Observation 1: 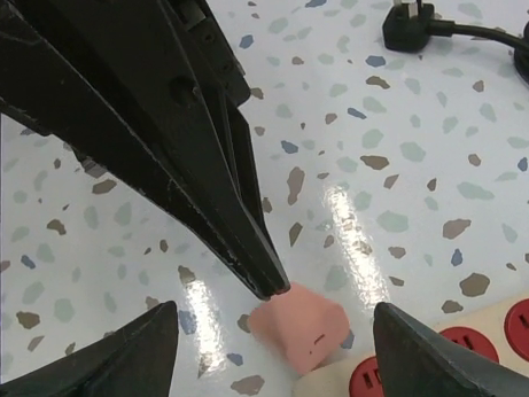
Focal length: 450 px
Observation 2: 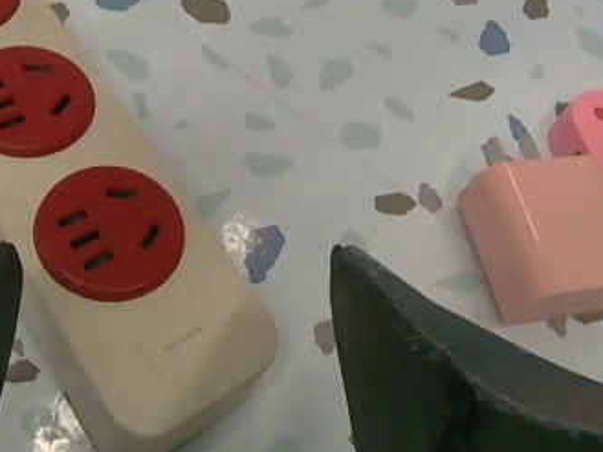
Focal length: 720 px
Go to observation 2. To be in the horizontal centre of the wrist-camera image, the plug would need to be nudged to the left.
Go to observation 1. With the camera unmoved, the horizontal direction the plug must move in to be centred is left.
